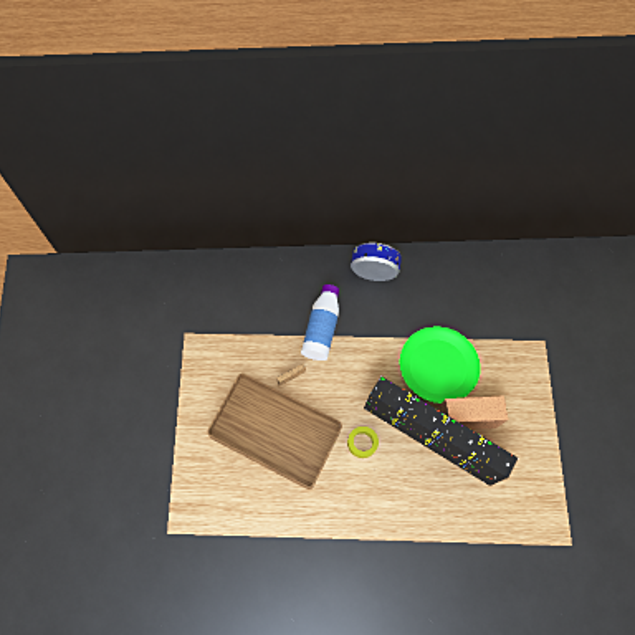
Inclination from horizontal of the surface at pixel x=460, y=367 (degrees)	3
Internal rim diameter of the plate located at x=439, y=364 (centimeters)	13.3
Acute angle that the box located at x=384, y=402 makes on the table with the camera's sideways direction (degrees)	32
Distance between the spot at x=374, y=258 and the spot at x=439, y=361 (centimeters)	20.8
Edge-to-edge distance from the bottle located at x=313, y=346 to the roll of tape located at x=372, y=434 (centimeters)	12.5
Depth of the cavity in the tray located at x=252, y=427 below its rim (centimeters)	2.2
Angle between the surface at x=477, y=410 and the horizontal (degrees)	0
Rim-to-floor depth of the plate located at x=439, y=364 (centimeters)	1.3
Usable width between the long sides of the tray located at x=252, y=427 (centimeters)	11.3
